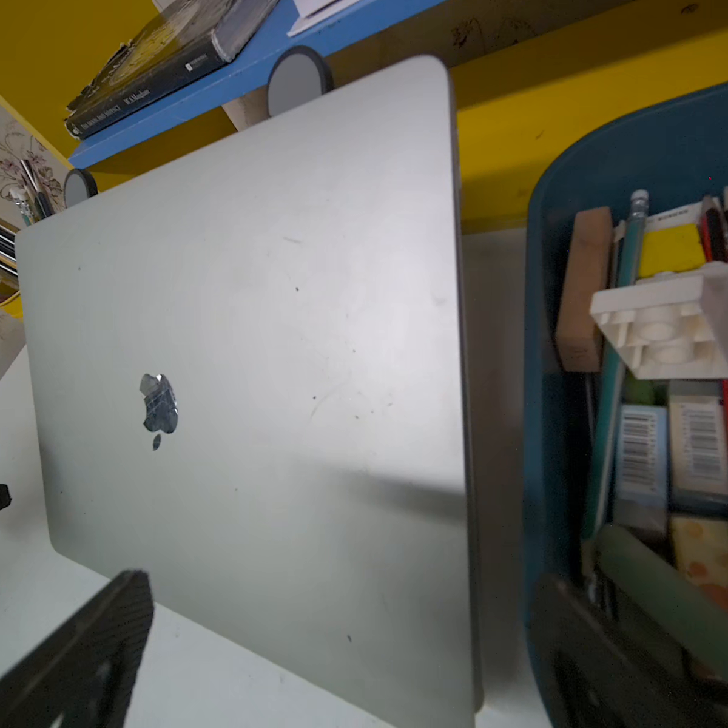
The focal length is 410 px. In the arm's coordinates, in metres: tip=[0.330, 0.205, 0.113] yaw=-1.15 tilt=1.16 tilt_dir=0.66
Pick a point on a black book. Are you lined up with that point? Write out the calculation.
Black book: pixel (199, 34)
Going straight down, the gripper lands at: (413, 623)
Offset right in the picture ≈ -0.069 m
Offset up in the picture ≈ 0.295 m
Picture right, in the arm's axes = (cos(yaw), sin(yaw)) = (cos(-1.15), sin(-1.15)) = (0.408, -0.913)
Picture up, in the arm's axes = (-sin(yaw), cos(yaw)) = (0.913, 0.408)
Move = offset right * picture right + offset up * picture up = -0.069 * (0.408, -0.913) + 0.295 * (0.913, 0.408) = (0.241, 0.183) m
Target = tip + move = (0.330, 0.205) + (0.241, 0.183) = (0.571, 0.388) m
Distance to move = sqrt(0.241^2 + 0.183^2) = 0.303 m
Lined up (within 0.02 m)? 0.303 >= 0.02, so no
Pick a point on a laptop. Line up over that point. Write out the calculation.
Laptop: pixel (243, 292)
Going straight down, the gripper lands at: (413, 623)
Offset right in the picture ≈ -0.037 m
Offset up in the picture ≈ 0.104 m
Picture right, in the arm's axes = (cos(yaw), sin(yaw)) = (cos(-1.15), sin(-1.15)) = (0.408, -0.913)
Picture up, in the arm's axes = (-sin(yaw), cos(yaw)) = (0.913, 0.408)
Move = offset right * picture right + offset up * picture up = -0.037 * (0.408, -0.913) + 0.104 * (0.913, 0.408) = (0.080, 0.076) m
Target = tip + move = (0.330, 0.205) + (0.080, 0.076) = (0.410, 0.281) m
Distance to move = sqrt(0.080^2 + 0.076^2) = 0.110 m
Lined up before the move (within 0.02 m)? 0.110 >= 0.02, so no
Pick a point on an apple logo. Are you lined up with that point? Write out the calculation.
Apple logo: pixel (154, 385)
Going straight down, the gripper lands at: (413, 623)
Offset right in the picture ≈ -0.107 m
Offset up in the picture ≈ 0.095 m
Picture right, in the arm's axes = (cos(yaw), sin(yaw)) = (cos(-1.15), sin(-1.15)) = (0.408, -0.913)
Picture up, in the arm's axes = (-sin(yaw), cos(yaw)) = (0.913, 0.408)
Move = offset right * picture right + offset up * picture up = -0.107 * (0.408, -0.913) + 0.095 * (0.913, 0.408) = (0.043, 0.136) m
Target = tip + move = (0.330, 0.205) + (0.043, 0.136) = (0.373, 0.341) m
Distance to move = sqrt(0.043^2 + 0.136^2) = 0.143 m
Lined up (within 0.02 m)? 0.143 >= 0.02, so no
